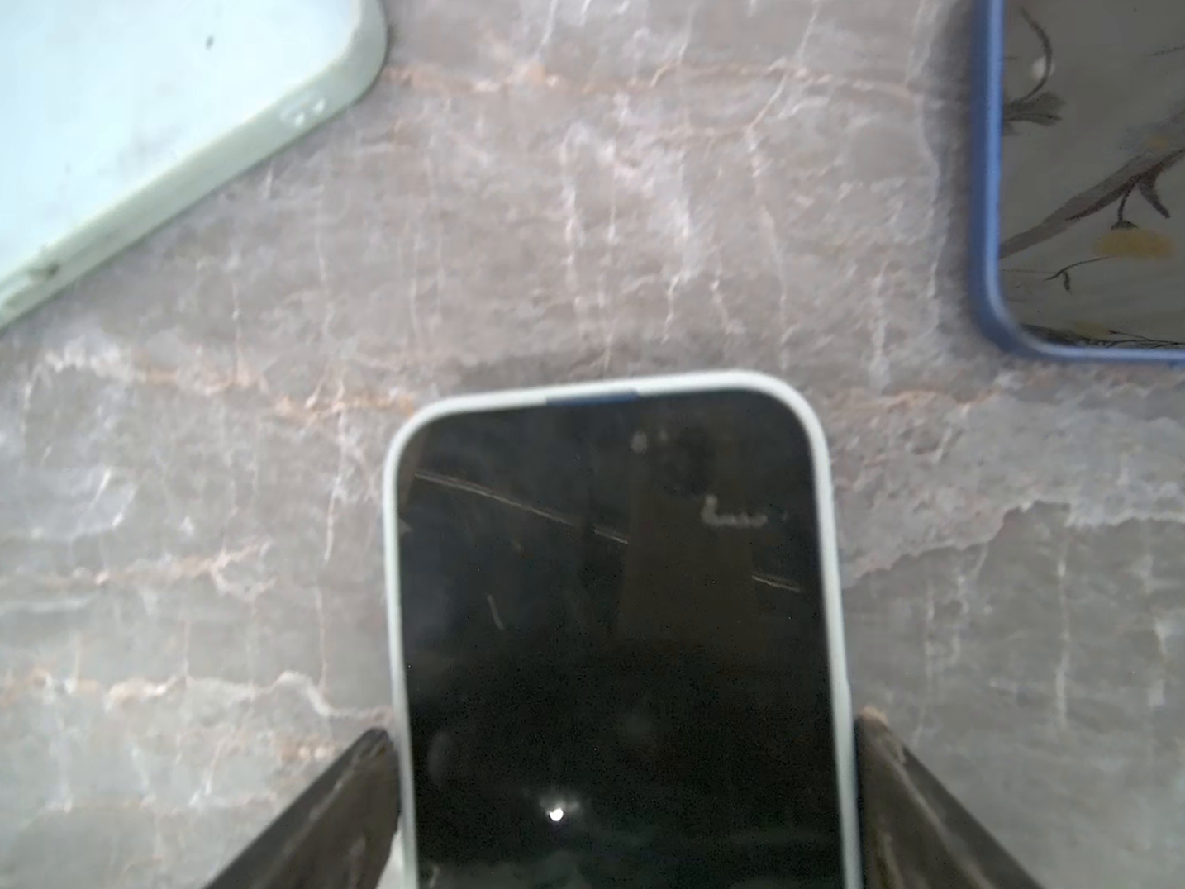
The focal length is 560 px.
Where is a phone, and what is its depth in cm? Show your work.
Location: (619, 675)
Edges: (394, 691), (844, 658)
Span in pixels = sqrt((844 - 394)**2 + (691 - 658)**2) = 451 px
Physical span ~ 7.4 cm
Distance = focal length * physical span / span in pixels = 560 * 7.4 / 451 = 9.2 cm
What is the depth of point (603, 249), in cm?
10.5
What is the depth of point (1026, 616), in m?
0.10
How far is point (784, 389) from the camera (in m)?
0.09
